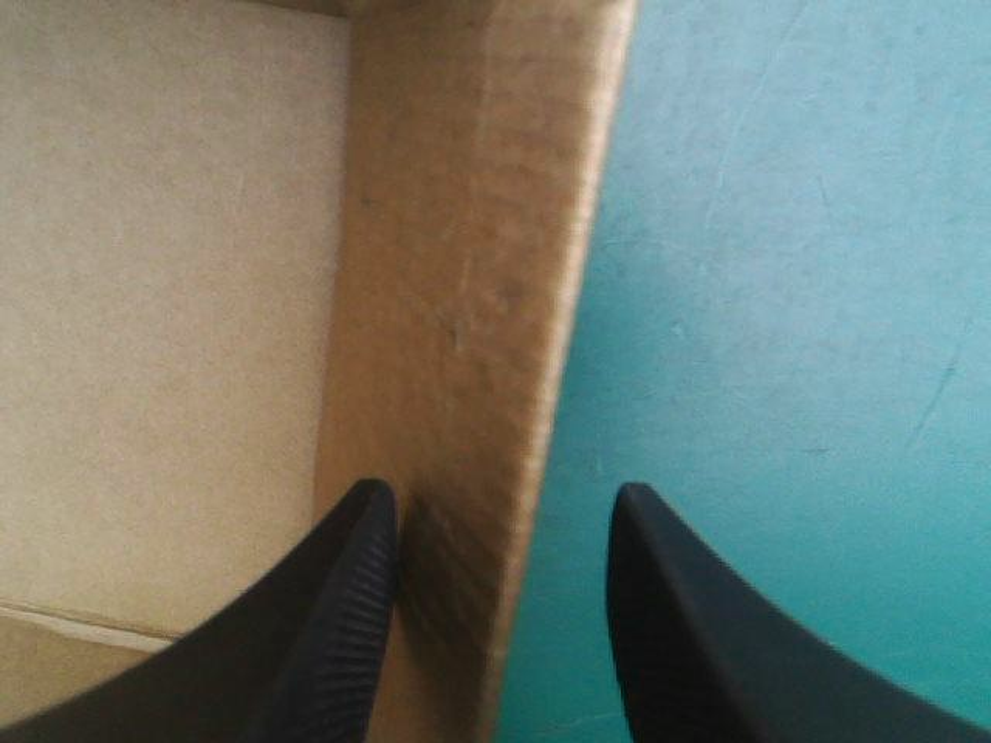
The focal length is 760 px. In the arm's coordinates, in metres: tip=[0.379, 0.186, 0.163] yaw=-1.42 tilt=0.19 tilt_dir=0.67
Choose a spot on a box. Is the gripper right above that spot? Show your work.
Box: at (294, 239)
Where the gripper would land: (502, 536)
Gap right in the image ≈ -0.057 m
Gap up in the image ≈ 0.041 m
Image right, in the arm's axes = (cos(yaw), sin(yaw)) = (cos(-1.42), sin(-1.42)) = (0.150, -0.989)
Image up, in the arm's axes = (-sin(yaw), cos(yaw)) = (0.989, 0.150)
Move = gap right × image right + gap up × image up = -0.057 × (0.150, -0.989) + 0.041 × (0.989, 0.150) = (0.032, 0.063) m
New position = tip + move = (0.379, 0.186) + (0.032, 0.063) = (0.411, 0.249) m
Length of the move = √(0.032² + 0.063²) = 0.071 m
Lined up (within 0.02 m)? 0.071 ≥ 0.02, so no
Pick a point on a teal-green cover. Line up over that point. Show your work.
Teal-green cover: at (779, 364)
Where the gripper would land: (502, 536)
Gap right in the image ≈ 0.064 m
Gap up in the image ≈ 0.013 m
Image right, in the arm's axes = (cos(yaw), sin(yaw)) = (cos(-1.42), sin(-1.42)) = (0.150, -0.989)
Image up, in the arm's axes = (-sin(yaw), cos(yaw)) = (0.989, 0.150)
Move = gap right × image right + gap up × image up = 0.064 × (0.150, -0.989) + 0.013 × (0.989, 0.150) = (0.022, -0.061) m
New position = tip + move = (0.379, 0.186) + (0.022, -0.061) = (0.401, 0.125) m
Length of the move = √(0.022² + (-0.061)²) = 0.065 m
Lined up before the move (within 0.02 m)? 0.065 ≥ 0.02, so no
